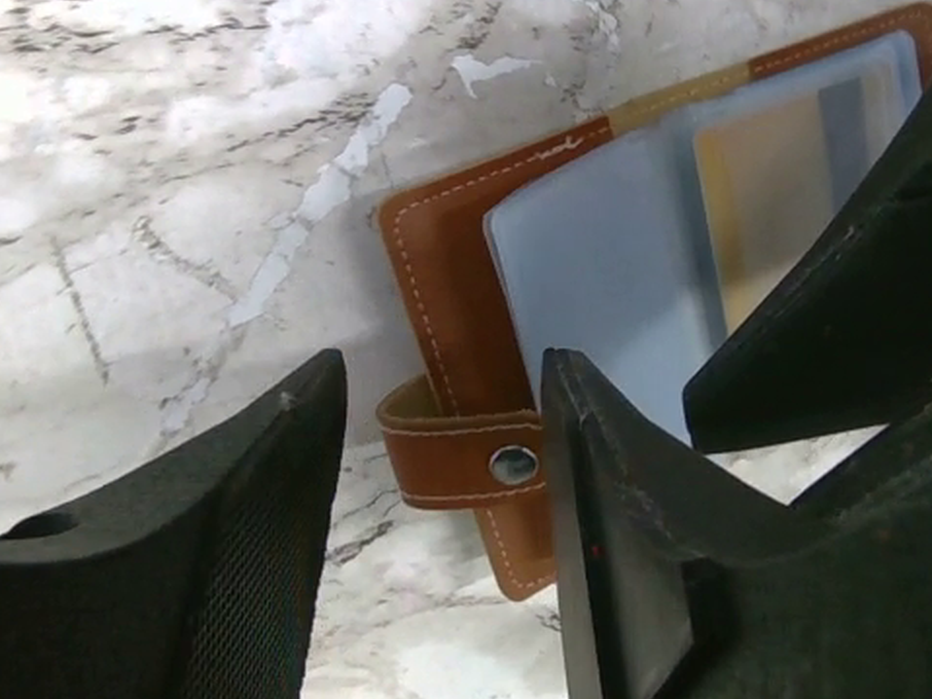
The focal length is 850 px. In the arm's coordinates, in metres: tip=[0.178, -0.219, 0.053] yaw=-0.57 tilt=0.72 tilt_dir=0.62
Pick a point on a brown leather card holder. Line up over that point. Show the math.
Brown leather card holder: at (456, 417)
Going straight down, the gripper lands at: (402, 320)
Error right in the picture: about 0.009 m
Error up in the picture: about -0.019 m
Picture right, in the arm's axes = (cos(yaw), sin(yaw)) = (cos(-0.57), sin(-0.57)) = (0.842, -0.540)
Picture up, in the arm's axes = (-sin(yaw), cos(yaw)) = (0.540, 0.842)
Move = error right * picture right + error up * picture up = 0.009 * (0.842, -0.540) + (-0.019) * (0.540, 0.842) = (-0.003, -0.021) m
Goal = tip + move = (0.178, -0.219) + (-0.003, -0.021) = (0.175, -0.240) m
Length of the move = sqrt((-0.003)^2 + (-0.021)^2) = 0.021 m
Lined up already (within 0.02 m)? 0.021 >= 0.02, so no
